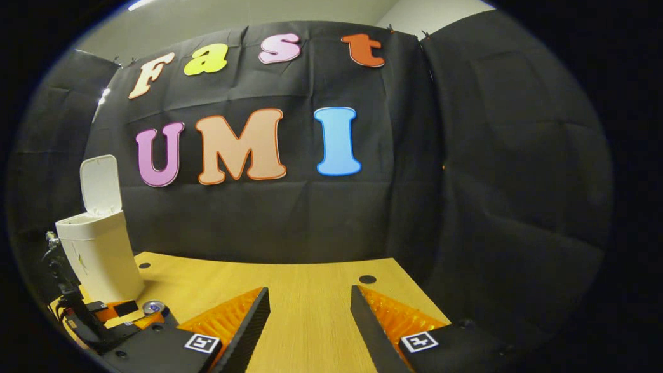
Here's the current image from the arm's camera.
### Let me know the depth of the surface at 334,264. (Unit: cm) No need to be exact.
around 74 centimetres

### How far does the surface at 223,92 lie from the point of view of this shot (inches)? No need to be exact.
around 28 inches

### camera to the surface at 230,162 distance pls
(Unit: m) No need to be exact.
around 0.71 metres

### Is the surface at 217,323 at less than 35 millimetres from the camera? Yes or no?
no

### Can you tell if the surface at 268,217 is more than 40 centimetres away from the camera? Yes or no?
yes

